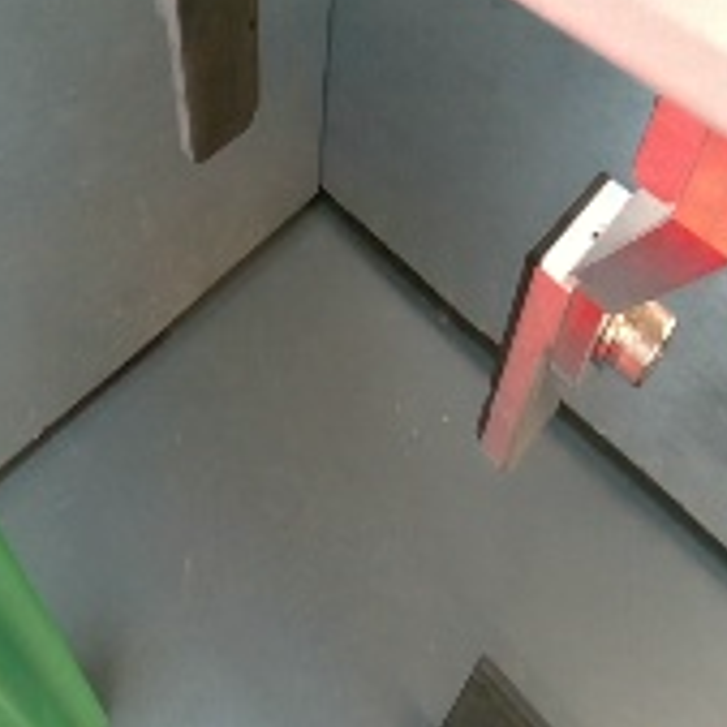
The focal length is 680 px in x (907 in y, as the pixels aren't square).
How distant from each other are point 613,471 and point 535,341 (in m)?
0.240

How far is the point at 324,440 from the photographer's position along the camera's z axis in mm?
334

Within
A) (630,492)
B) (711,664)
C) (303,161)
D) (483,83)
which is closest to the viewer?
(711,664)

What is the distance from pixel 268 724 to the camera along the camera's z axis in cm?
26.7

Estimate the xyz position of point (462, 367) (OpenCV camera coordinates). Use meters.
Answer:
(0.052, 0.002, 0.362)

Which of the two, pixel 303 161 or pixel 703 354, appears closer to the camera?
pixel 703 354

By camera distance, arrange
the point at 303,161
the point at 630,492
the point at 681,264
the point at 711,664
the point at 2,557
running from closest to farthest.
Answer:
1. the point at 681,264
2. the point at 2,557
3. the point at 711,664
4. the point at 630,492
5. the point at 303,161

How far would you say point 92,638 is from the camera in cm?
27.8

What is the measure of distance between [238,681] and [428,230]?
0.206 metres

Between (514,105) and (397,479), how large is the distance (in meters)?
0.154

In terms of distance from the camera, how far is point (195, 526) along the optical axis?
30.7 centimetres

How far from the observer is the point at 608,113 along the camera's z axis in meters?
0.323

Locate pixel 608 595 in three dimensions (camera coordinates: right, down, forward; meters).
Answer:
(0.108, 0.078, 0.306)

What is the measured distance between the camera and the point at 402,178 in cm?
38.7

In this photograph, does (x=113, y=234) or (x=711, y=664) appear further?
(x=113, y=234)

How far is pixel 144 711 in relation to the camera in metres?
0.265

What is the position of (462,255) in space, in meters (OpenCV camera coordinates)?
(0.052, -0.043, 0.369)

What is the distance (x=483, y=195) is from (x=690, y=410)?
4.97 inches

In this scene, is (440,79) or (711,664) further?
(440,79)

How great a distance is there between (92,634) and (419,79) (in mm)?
272

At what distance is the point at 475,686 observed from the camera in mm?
249

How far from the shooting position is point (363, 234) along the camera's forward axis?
1.333ft

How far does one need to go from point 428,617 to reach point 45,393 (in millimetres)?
198
